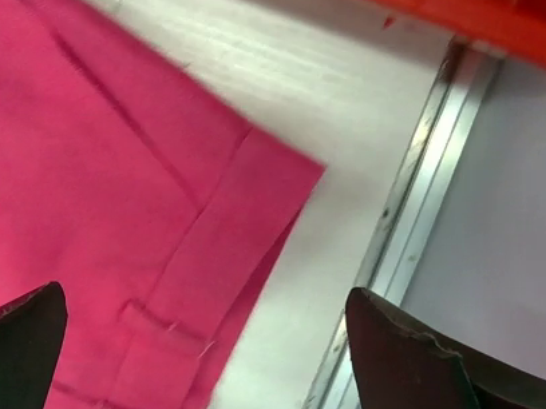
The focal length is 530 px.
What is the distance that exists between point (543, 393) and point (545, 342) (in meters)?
0.14

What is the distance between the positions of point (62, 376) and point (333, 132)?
0.21m

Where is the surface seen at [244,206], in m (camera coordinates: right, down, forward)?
(-0.016, 0.001, 0.287)

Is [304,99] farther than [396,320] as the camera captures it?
Yes

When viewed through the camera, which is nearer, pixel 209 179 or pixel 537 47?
pixel 537 47

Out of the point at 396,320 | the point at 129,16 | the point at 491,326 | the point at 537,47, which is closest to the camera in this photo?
the point at 396,320

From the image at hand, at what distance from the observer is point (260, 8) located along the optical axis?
10.75 inches

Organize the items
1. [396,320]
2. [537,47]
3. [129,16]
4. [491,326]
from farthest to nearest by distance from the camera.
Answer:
[129,16] → [491,326] → [537,47] → [396,320]

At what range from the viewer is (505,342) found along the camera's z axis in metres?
0.22

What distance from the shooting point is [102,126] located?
0.28 metres

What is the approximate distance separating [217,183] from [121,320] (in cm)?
9.9

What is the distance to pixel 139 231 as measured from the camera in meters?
0.29

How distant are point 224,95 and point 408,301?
152 millimetres

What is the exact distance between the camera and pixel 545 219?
22.9cm

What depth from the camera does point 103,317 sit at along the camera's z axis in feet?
0.98

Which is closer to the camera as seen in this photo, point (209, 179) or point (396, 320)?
point (396, 320)

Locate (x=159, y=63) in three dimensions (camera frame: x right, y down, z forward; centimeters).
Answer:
(-6.0, -7.4, 27.6)

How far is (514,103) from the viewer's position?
276mm

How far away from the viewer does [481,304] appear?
0.814 ft

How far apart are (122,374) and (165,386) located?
0.089ft

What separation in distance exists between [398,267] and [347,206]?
0.04 meters

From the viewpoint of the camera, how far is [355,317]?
0.14m

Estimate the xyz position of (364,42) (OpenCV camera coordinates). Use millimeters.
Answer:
(46, -82, 275)
